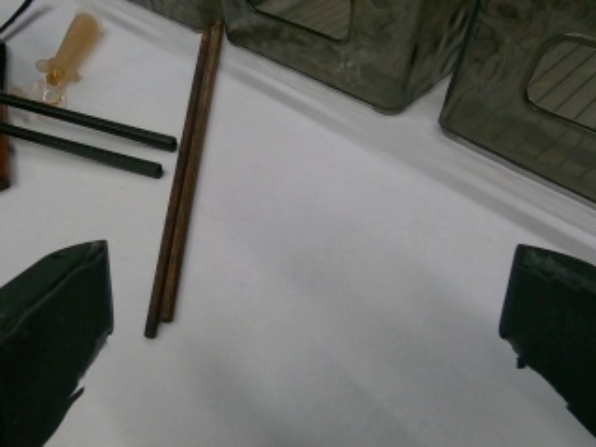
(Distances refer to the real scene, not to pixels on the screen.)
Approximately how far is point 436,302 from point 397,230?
3.6 centimetres

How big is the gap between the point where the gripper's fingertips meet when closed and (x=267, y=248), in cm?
6.1

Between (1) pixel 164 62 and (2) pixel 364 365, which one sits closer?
(2) pixel 364 365

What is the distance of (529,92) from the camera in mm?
181

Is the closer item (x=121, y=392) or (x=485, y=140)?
(x=121, y=392)

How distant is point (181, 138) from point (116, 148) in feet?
0.12

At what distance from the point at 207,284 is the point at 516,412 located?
0.11 meters

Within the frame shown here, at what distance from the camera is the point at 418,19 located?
0.20 metres

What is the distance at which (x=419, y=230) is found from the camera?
17.6 cm

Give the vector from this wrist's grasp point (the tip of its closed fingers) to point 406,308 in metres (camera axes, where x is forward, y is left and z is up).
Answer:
(0.039, -0.040, -0.025)

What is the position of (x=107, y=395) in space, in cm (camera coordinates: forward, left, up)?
(13.3, 6.5, -5.9)

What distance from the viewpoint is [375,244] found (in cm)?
17.1

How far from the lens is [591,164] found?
18.0cm

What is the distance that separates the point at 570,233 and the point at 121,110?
242mm

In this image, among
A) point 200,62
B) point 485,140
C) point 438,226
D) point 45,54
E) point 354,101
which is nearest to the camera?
point 438,226

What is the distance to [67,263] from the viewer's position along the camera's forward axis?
69 mm

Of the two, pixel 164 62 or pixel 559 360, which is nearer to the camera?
pixel 559 360

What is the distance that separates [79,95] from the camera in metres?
0.26

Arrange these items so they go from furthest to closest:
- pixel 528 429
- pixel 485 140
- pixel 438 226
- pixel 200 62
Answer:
1. pixel 200 62
2. pixel 485 140
3. pixel 438 226
4. pixel 528 429

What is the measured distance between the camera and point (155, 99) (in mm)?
250

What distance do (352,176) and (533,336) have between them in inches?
4.90

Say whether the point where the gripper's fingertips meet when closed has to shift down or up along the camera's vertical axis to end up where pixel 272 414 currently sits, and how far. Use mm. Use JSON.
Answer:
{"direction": "down", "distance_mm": 55}

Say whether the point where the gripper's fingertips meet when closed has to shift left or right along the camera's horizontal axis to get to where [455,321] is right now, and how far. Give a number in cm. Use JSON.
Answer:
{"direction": "right", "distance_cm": 5.6}

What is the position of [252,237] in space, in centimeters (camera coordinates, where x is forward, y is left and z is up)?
(17.6, 2.0, -0.6)

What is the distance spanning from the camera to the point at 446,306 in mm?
153

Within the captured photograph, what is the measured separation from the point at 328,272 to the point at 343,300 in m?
0.01

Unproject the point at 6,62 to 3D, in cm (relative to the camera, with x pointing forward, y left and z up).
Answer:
(28.6, 22.0, 12.2)
